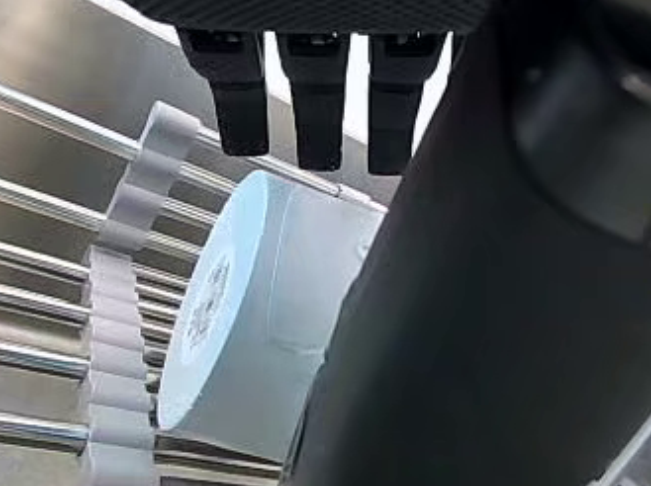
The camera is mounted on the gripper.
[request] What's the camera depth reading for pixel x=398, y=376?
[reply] It's about 6.2 cm away.
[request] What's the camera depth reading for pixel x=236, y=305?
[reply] It's about 12.3 cm away.
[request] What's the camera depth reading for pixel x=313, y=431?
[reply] It's about 7.9 cm away.
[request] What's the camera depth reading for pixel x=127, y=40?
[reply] It's about 32.1 cm away.
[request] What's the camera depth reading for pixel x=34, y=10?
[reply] It's about 30.3 cm away.
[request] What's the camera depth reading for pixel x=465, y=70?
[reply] It's about 5.1 cm away.
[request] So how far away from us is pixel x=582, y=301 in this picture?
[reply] Approximately 4.9 cm.
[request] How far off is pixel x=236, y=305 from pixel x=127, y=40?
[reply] Around 25.1 cm, point to point.
